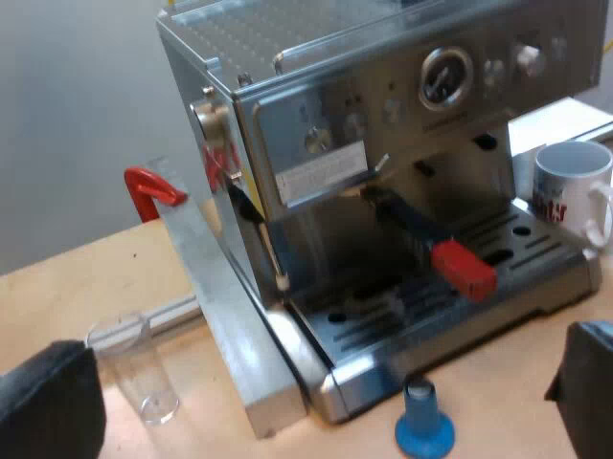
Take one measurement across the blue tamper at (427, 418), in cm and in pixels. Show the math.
Real size: about 4.2 cm
Opposite edges: (399, 418), (449, 418)
Size in the image = 449 - 399 = 50 px
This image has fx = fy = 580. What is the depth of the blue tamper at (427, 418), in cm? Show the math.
Depth = focal length * real size / size in the image = 580 * 4.2 / 50 = 48.7 cm
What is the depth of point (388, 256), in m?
0.629
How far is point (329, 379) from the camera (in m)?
0.514
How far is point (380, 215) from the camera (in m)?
0.464
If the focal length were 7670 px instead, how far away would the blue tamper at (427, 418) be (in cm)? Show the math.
Depth = focal length * real size / size in the image = 7670 * 4.2 / 50 = 644.3 cm
